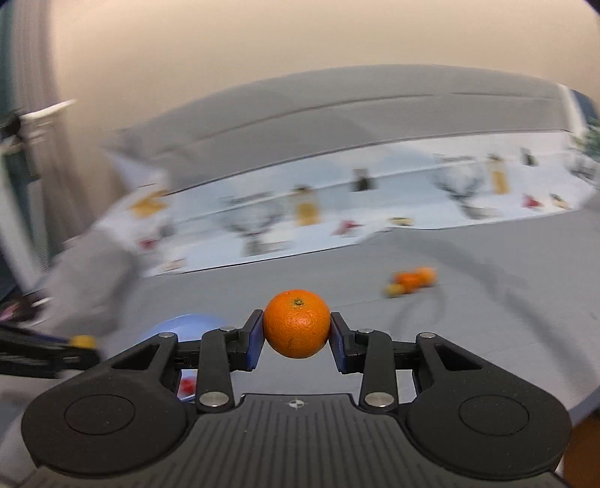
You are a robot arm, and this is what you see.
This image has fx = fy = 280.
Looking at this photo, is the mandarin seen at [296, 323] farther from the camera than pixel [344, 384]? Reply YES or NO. NO
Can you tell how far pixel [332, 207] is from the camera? 0.746 m
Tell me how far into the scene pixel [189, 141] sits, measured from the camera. 0.704 m
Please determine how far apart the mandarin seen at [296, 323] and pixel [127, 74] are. 1.101 m
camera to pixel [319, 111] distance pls 0.668 m
